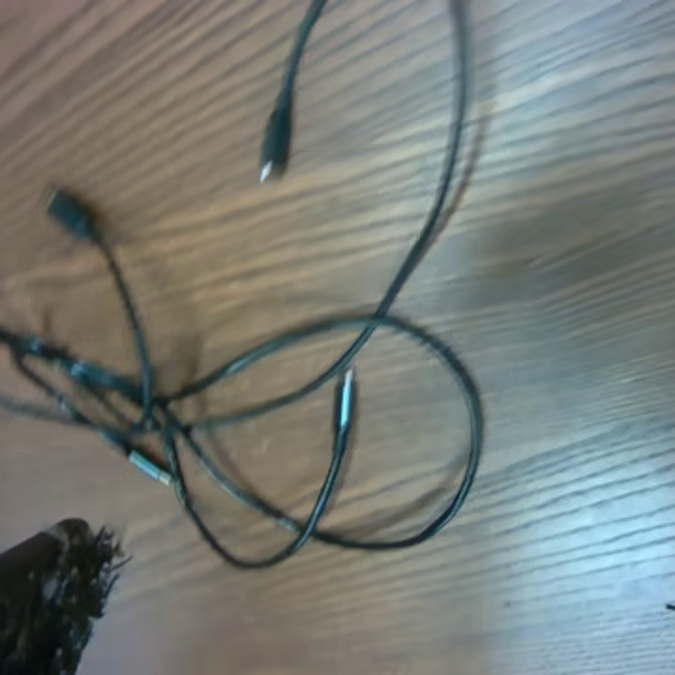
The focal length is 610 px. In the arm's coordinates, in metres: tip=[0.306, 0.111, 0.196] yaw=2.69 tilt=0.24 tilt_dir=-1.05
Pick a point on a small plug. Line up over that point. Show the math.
Small plug: pixel (68, 209)
Going straight down, the gripper lands at: (504, 285)
Offset right in the image ~ -0.228 m
Offset up in the image ~ 0.030 m
Image right, in the arm's axes = (cos(yaw), sin(yaw)) = (cos(2.69), sin(2.69)) = (-0.900, 0.436)
Image up, in the arm's axes = (-sin(yaw), cos(yaw)) = (-0.436, -0.900)
Move = offset right * image right + offset up * image up = -0.228 * (-0.900, 0.436) + 0.030 * (-0.436, -0.900) = (0.192, -0.126) m
Target = tip + move = (0.306, 0.111) + (0.192, -0.126) = (0.498, -0.015) m
Length of the move = sqrt(0.192**2 + (-0.126)**2) = 0.230 m
Lined up to begin with (within 0.02 m)? 0.230 >= 0.02, so no
